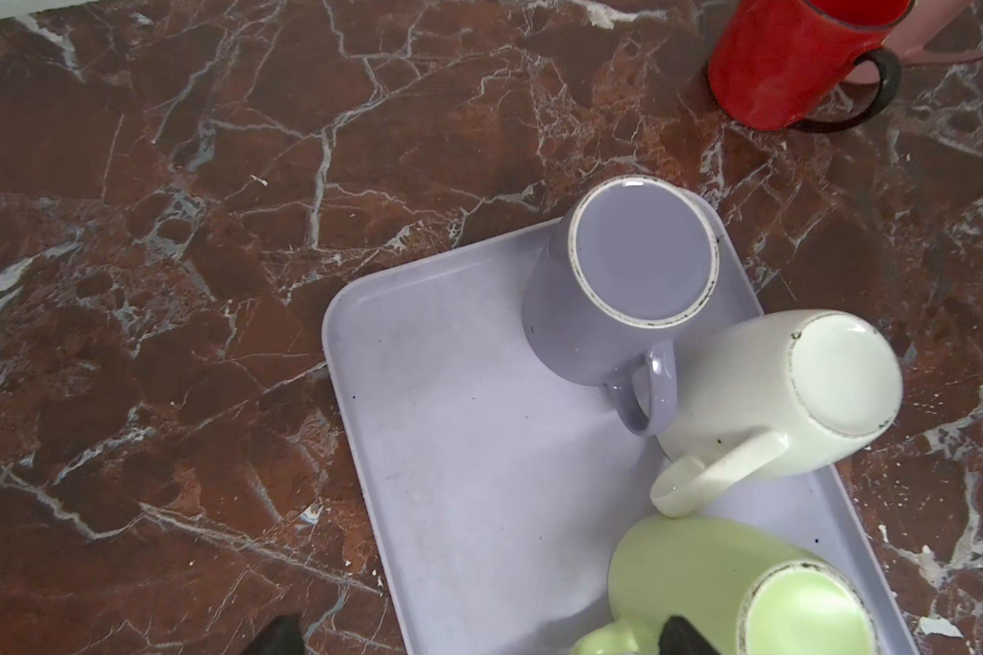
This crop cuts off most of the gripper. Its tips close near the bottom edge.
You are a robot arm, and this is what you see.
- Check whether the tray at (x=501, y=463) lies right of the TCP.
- yes
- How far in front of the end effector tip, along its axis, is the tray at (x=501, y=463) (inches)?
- about 6.6in
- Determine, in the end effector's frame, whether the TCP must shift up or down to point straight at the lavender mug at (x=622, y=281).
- up
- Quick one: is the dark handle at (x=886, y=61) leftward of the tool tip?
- no
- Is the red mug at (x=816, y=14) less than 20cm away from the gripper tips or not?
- no
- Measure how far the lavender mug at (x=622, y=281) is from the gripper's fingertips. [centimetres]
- about 16.7cm
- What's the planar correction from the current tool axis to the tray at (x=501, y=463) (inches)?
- 0.4in to the right, 3.1in down
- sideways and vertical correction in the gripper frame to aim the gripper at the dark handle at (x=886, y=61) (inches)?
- 9.3in to the right, 4.8in up
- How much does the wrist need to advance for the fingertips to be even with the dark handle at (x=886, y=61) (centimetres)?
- about 25.8cm
